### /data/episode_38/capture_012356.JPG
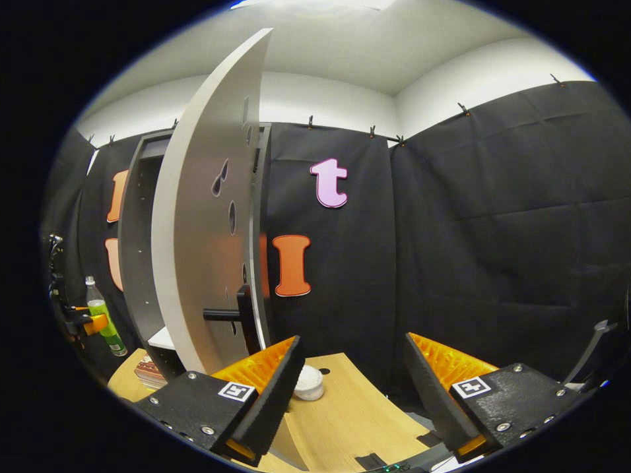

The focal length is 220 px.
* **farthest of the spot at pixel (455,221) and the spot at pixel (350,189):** The spot at pixel (350,189).
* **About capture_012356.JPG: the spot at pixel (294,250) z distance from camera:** 409 mm.
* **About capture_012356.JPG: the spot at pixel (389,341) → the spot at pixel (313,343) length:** 214 mm.
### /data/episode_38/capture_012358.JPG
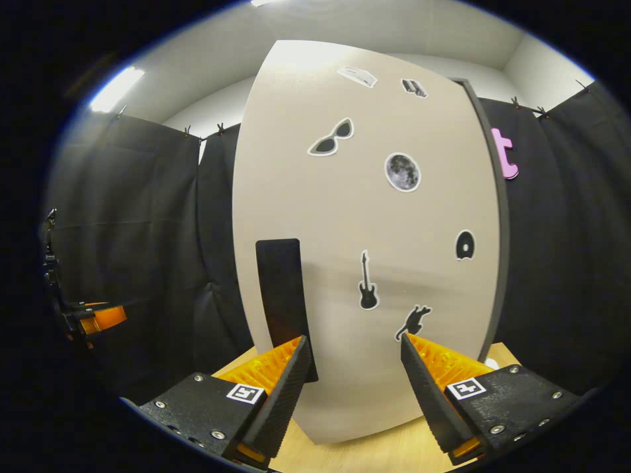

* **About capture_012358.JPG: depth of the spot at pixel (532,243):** 225 mm.
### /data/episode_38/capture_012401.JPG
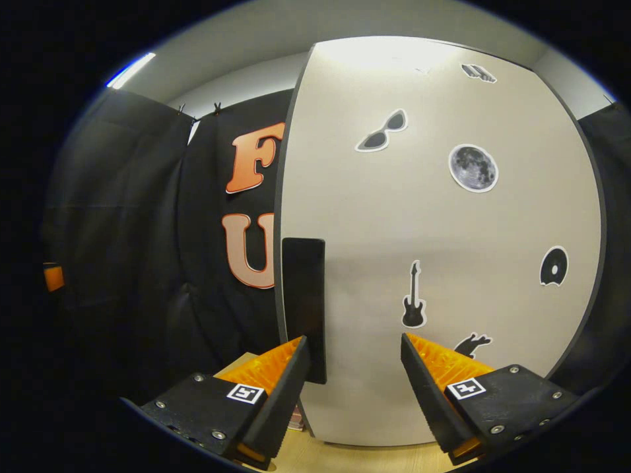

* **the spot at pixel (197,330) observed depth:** 812 mm.
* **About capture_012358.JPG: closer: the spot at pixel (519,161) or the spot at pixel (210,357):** The spot at pixel (519,161).
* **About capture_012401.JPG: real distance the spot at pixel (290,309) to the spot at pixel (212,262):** 869 mm.
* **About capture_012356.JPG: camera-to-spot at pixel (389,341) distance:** 470 mm.
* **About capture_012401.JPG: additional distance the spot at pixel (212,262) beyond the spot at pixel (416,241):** 738 mm.
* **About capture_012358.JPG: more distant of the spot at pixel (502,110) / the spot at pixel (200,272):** The spot at pixel (200,272).
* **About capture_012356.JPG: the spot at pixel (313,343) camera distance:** 412 mm.
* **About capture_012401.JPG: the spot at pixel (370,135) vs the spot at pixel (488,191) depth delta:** 38 mm.
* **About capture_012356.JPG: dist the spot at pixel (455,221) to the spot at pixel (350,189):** 234 mm.
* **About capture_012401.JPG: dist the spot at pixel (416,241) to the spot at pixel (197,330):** 1067 mm.
